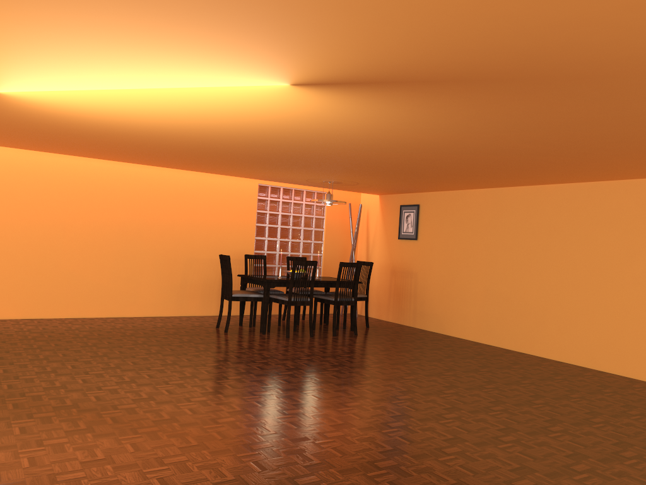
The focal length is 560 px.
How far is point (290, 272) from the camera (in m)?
6.36
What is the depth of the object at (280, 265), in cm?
618.5
